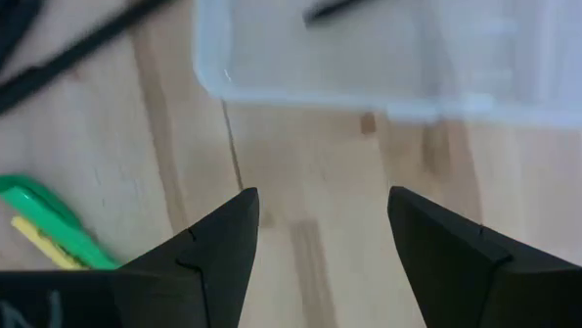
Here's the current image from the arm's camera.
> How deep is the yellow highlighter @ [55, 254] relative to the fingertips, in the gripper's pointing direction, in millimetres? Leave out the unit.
49
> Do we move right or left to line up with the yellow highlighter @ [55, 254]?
left
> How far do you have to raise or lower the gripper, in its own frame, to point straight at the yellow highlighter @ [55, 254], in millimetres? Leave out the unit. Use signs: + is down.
61
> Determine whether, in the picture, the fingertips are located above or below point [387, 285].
above
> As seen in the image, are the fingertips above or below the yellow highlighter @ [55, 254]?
above
